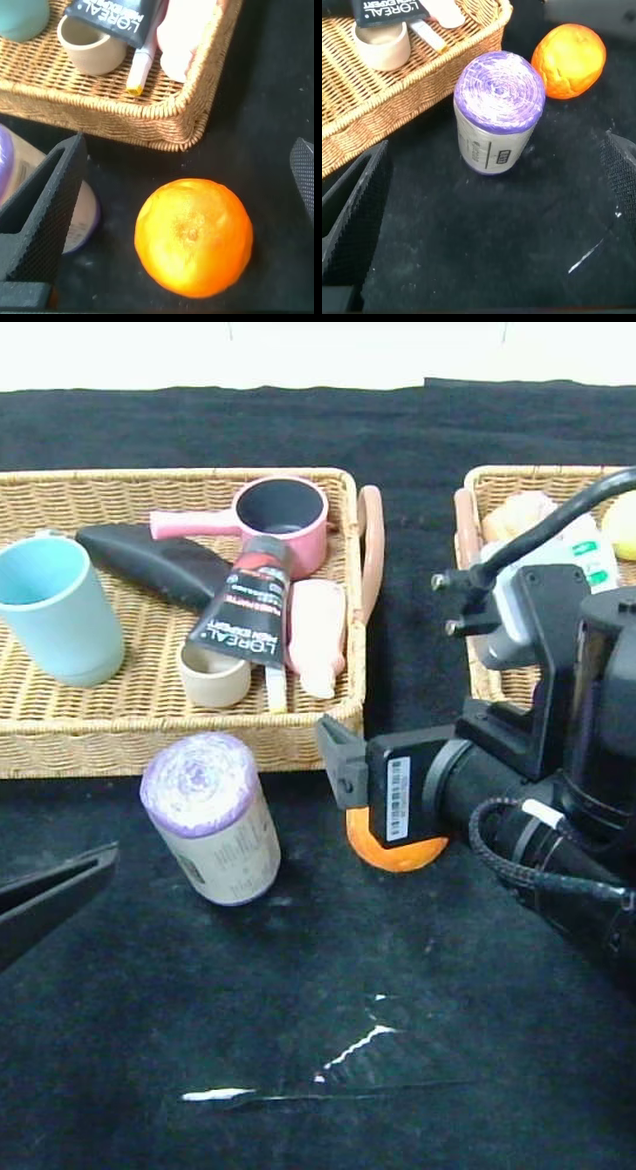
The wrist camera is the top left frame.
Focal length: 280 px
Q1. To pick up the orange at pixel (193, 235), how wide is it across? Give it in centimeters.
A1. I'd estimate 6.8 centimeters.

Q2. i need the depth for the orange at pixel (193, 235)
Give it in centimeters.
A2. Maybe 15.0 centimeters.

